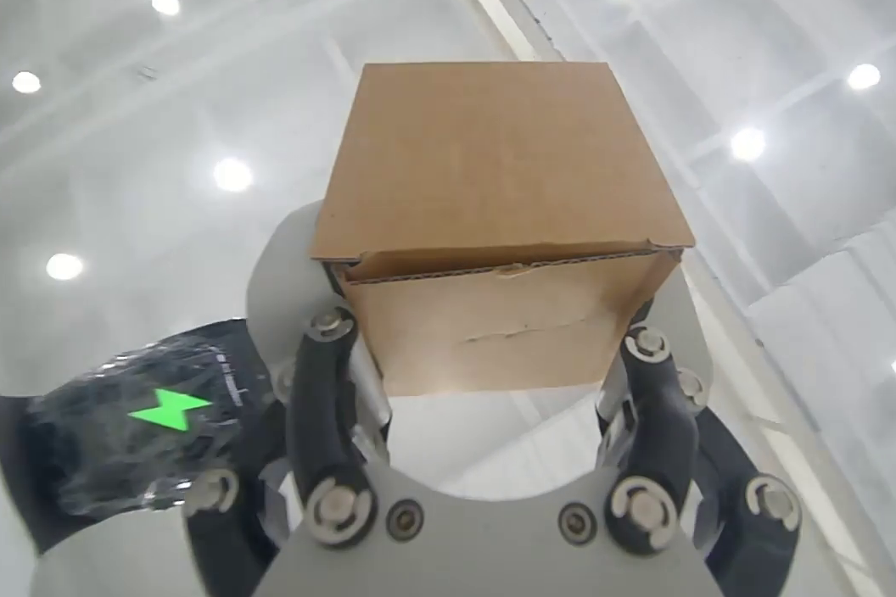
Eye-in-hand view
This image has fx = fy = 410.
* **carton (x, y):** (497, 226)
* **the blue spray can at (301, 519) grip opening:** Blue spray can not found.
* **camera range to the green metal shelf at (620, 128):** No green metal shelf in this image.
